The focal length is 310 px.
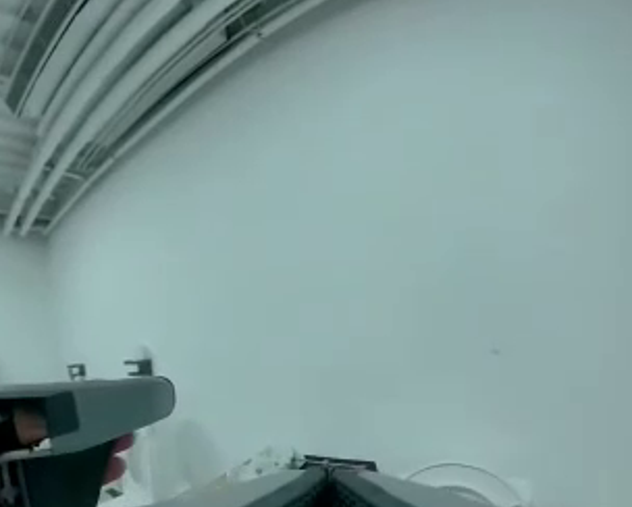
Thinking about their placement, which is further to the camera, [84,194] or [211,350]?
[84,194]

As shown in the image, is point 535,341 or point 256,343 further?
point 256,343

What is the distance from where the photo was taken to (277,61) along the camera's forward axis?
1407 millimetres

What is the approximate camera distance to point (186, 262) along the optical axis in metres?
1.506

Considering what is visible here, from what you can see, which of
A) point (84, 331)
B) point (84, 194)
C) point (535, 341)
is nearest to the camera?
point (535, 341)

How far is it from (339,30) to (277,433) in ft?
5.540

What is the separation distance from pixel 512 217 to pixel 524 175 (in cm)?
13.1

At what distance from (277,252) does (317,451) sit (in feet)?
2.489

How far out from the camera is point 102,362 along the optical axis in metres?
1.920

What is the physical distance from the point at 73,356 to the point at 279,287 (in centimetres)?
237.1

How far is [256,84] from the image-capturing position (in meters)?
1.451

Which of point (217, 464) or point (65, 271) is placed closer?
point (217, 464)

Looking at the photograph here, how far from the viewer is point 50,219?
2775mm

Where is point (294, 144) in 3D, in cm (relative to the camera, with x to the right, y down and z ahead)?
(-8.9, -44.1, 125.3)

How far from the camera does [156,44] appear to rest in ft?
4.457

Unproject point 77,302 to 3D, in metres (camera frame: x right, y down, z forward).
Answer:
(-2.015, 0.352, 2.289)

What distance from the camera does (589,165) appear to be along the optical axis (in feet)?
2.298

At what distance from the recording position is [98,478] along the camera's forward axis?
0.115 meters

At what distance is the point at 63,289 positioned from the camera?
8.320 feet

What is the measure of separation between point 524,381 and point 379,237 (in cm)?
60.8

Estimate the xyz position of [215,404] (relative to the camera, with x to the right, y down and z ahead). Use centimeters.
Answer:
(-46.1, 66.4, 126.9)

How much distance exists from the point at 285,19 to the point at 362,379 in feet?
5.100

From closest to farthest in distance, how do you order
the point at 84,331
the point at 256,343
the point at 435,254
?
the point at 435,254 → the point at 256,343 → the point at 84,331
